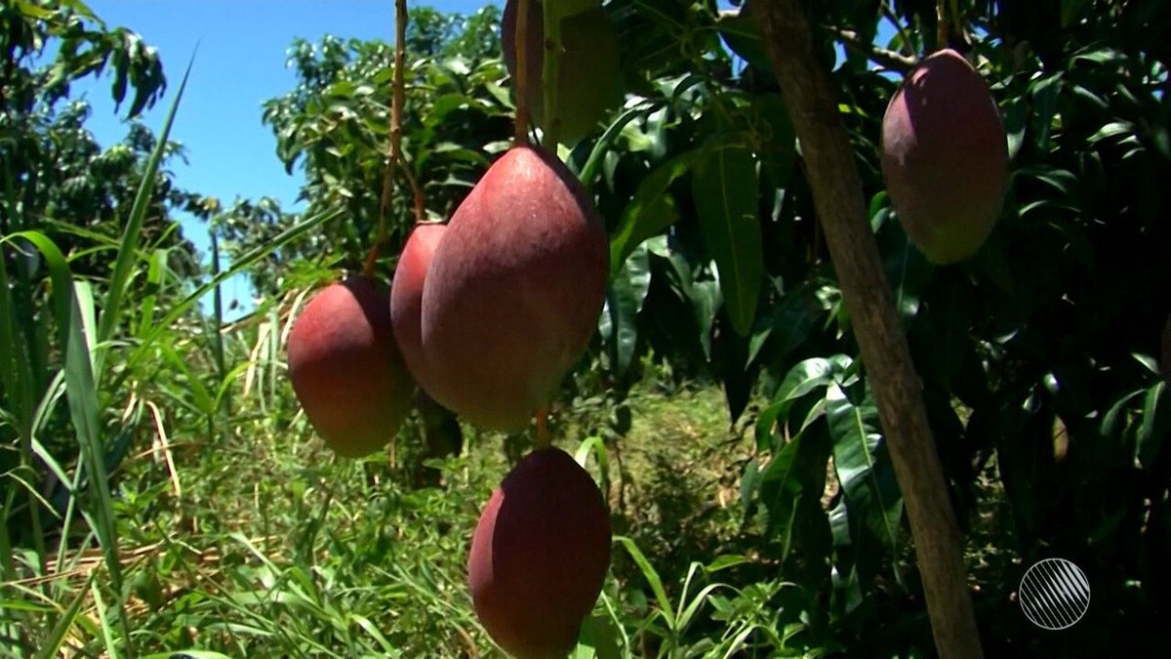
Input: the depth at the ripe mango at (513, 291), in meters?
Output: About 0.743 meters.
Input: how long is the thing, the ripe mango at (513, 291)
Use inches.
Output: About 4.8 inches.
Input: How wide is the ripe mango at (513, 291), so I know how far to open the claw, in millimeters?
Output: About 77 millimeters.
